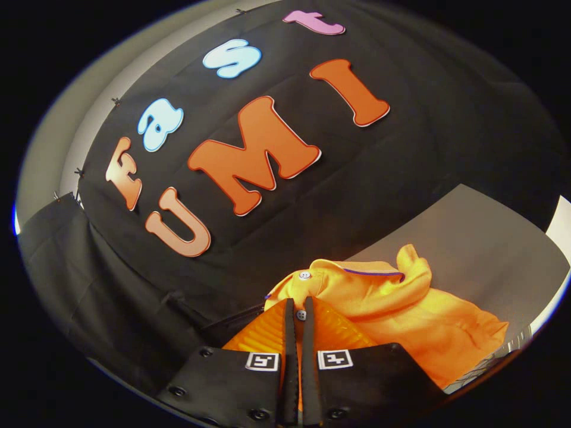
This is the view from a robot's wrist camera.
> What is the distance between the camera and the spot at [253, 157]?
23.2 inches
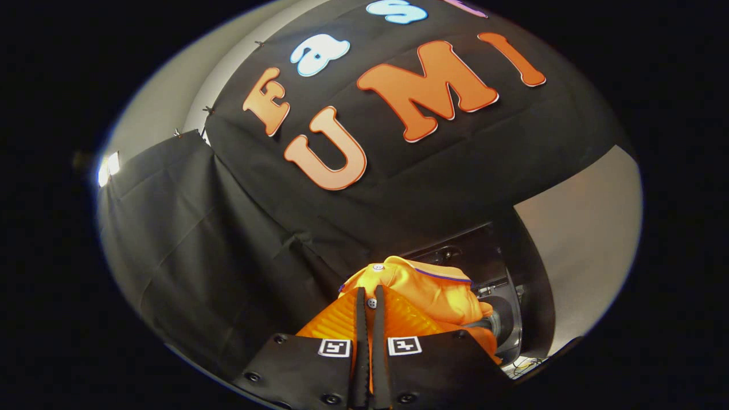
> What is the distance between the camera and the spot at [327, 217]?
33.6 inches
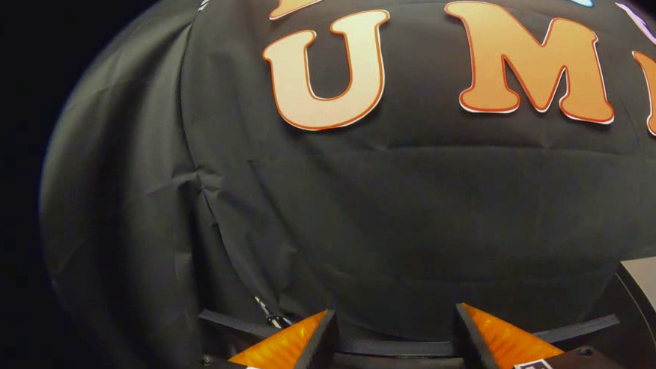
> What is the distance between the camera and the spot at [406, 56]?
16.0 inches
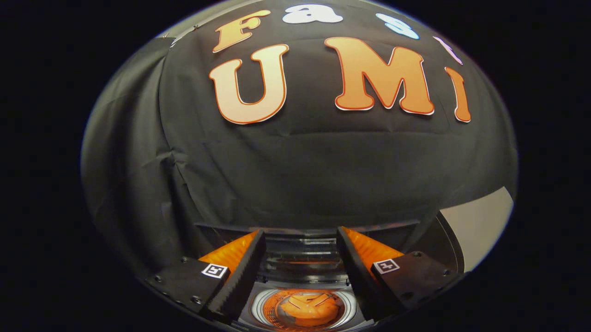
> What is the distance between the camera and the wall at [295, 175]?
20.4 inches
